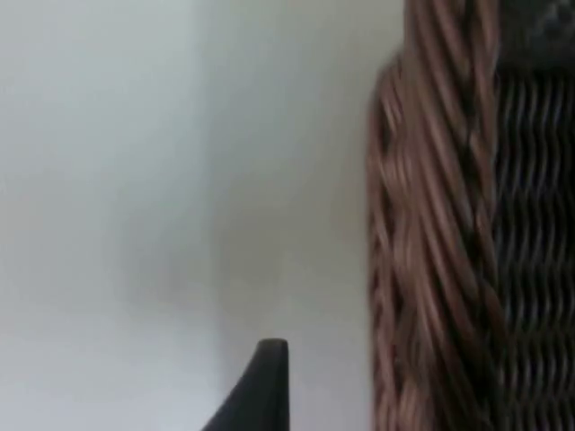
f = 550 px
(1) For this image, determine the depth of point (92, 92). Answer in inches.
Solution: It's about 6 inches away.
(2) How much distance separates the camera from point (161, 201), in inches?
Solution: The depth is 6 inches.
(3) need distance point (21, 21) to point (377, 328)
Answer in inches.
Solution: It comes to 5 inches.
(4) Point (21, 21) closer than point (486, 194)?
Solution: Nope.
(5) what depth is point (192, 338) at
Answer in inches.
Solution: About 6 inches.
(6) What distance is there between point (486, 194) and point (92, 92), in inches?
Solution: Straight line: 4 inches.
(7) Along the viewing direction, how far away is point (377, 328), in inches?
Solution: Looks like 7 inches.
